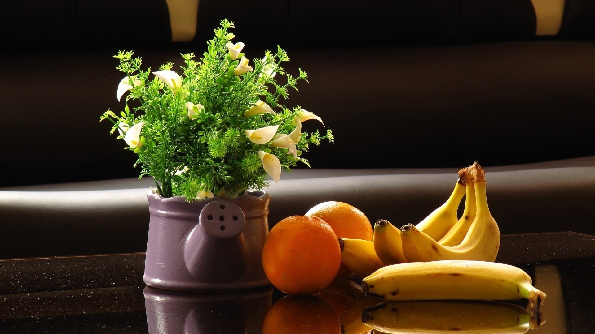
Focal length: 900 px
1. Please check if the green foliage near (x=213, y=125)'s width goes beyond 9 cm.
yes
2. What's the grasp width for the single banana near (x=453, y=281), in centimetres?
3.7 cm
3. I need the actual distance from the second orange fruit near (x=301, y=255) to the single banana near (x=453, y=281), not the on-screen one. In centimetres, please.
14.4 cm
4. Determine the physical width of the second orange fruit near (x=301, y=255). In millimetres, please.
74 mm
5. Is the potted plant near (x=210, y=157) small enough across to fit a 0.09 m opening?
no
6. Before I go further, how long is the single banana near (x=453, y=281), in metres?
0.171 m
